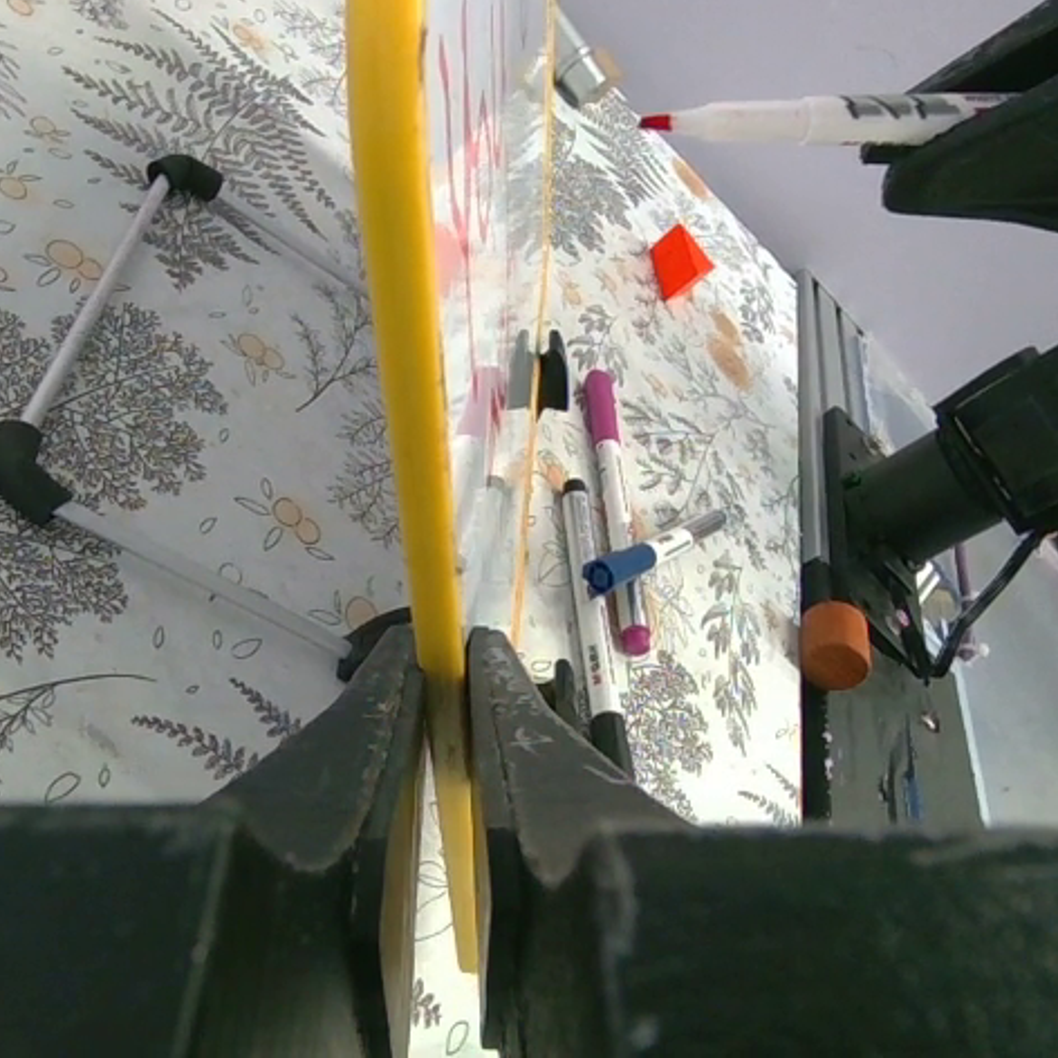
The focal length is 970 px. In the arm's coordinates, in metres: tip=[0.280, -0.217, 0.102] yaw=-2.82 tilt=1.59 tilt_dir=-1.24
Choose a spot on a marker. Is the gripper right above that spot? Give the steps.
Marker: at (839, 117)
Going straight down, the gripper lands at: (178, 846)
Gap right in the picture ≈ 0.049 m
Gap up in the picture ≈ 0.115 m
Picture right, in the arm's axes = (cos(yaw), sin(yaw)) = (cos(-2.82), sin(-2.82)) = (-0.949, -0.316)
Picture up, in the arm's axes = (-sin(yaw), cos(yaw)) = (0.316, -0.949)
Move = gap right × picture right + gap up × picture up = 0.049 × (-0.949, -0.316) + 0.115 × (0.316, -0.949) = (-0.010, -0.125) m
New position = tip + move = (0.280, -0.217) + (-0.010, -0.125) = (0.270, -0.342) m
Length of the move = √((-0.010)² + (-0.125)²) = 0.125 m
Lined up (within 0.02 m)? 0.125 ≥ 0.02, so no
